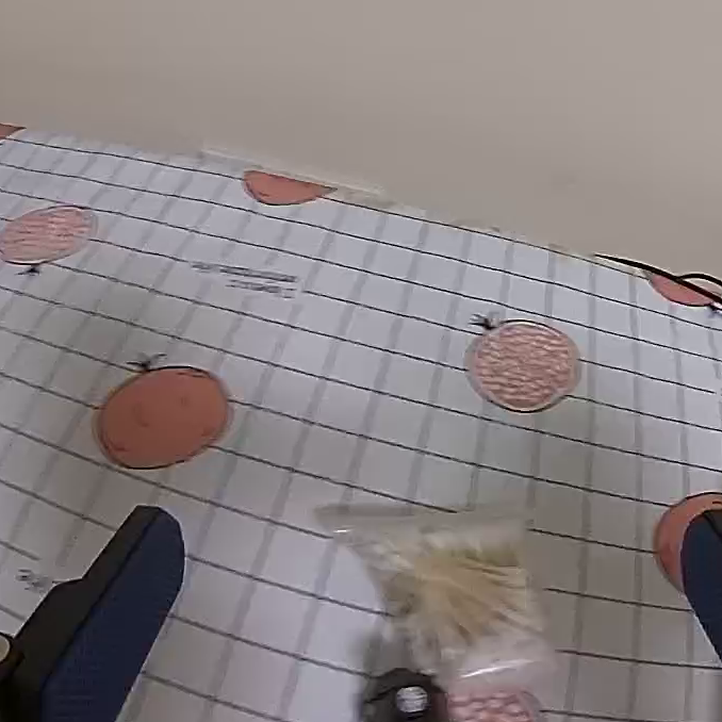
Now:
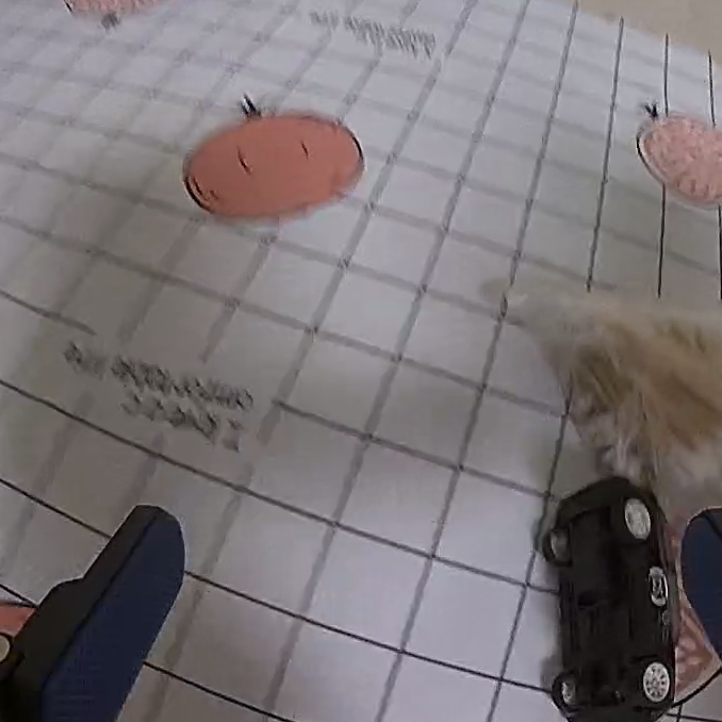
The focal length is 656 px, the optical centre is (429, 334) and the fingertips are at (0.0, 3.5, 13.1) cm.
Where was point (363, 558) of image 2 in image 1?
[233, 721]
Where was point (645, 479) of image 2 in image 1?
[435, 666]
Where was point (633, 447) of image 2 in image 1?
[427, 642]
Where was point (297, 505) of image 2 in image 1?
[186, 686]
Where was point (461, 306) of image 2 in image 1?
[303, 532]
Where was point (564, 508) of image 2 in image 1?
[379, 684]
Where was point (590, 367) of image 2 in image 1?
[400, 580]
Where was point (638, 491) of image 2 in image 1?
[422, 677]
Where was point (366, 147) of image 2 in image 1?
[233, 396]
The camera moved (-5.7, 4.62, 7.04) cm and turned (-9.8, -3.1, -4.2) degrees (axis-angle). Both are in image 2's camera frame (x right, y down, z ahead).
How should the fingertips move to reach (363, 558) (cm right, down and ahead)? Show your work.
Same point in image 1: (233, 721)
Lens distortion: too large to triangulate
Depth ≈ 17.8 cm
Right of the camera ≈ -1.9 cm
Down from the camera ≈ 6.4 cm
Offset = (right, down, depth) - fingertips = (-1.9, 6.4, 17.8) - (0.0, 3.5, 13.1) = (-1.9, 2.9, 4.7) cm
Is that point where the fingertips would close? no
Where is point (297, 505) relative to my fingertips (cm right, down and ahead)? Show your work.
Same point in image 1: (186, 686)
Lens distortion: too large to triangulate
Depth ≈ 18.3 cm
Right of the camera ≈ -3.8 cm
Down from the camera ≈ 4.9 cm
Offset = (right, down, depth) - fingertips = (-3.8, 4.9, 18.3) - (0.0, 3.5, 13.1) = (-3.8, 1.4, 5.2) cm
Is that point where the fingertips would close? no
